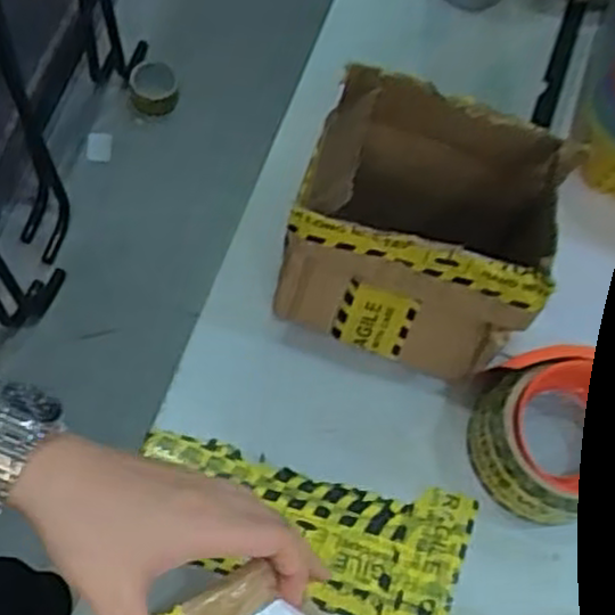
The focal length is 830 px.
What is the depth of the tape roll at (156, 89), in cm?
147.0
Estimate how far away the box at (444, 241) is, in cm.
50.1
